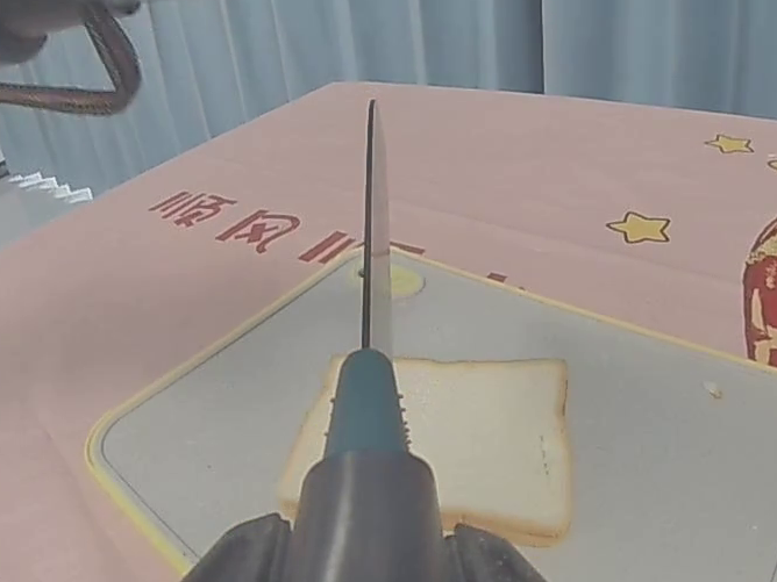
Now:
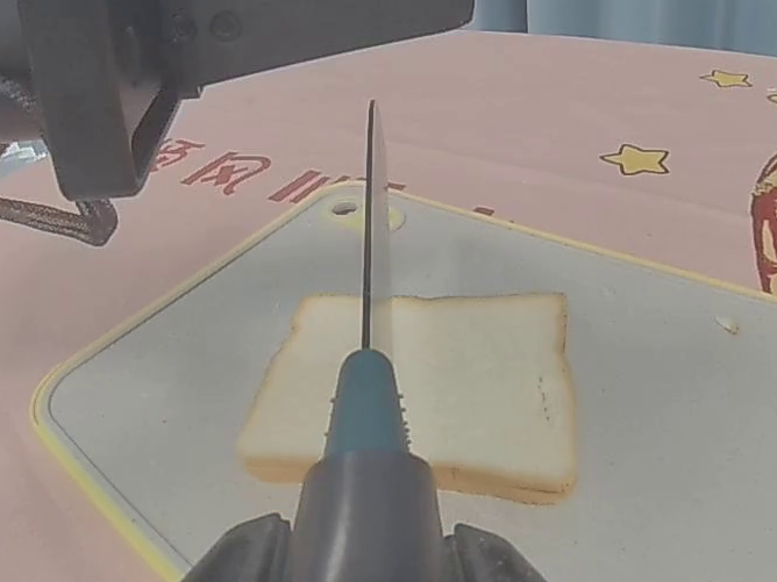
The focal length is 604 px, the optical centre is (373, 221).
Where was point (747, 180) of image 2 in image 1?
[742, 249]
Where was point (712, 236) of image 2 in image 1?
[705, 304]
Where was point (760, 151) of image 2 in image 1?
[756, 219]
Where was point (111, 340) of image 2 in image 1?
[156, 389]
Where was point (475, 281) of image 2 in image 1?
[487, 345]
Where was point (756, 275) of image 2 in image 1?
[743, 342]
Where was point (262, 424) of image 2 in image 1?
[299, 472]
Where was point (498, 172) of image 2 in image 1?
[511, 238]
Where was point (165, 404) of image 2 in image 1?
[209, 450]
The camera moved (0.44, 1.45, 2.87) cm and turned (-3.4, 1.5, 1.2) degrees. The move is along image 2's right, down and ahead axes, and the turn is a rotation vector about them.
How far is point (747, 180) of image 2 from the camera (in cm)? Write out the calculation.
In image 1: (742, 249)
Lens distortion: too large to triangulate
Depth ≈ 28.2 cm
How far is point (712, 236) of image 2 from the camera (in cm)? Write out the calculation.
In image 1: (705, 304)
Lens distortion: too large to triangulate
Depth ≈ 24.8 cm
